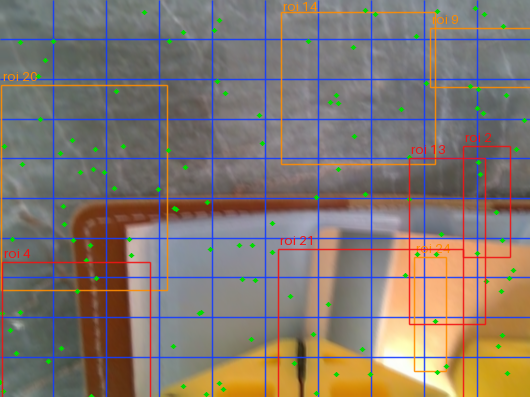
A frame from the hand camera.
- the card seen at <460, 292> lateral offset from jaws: right 4 cm
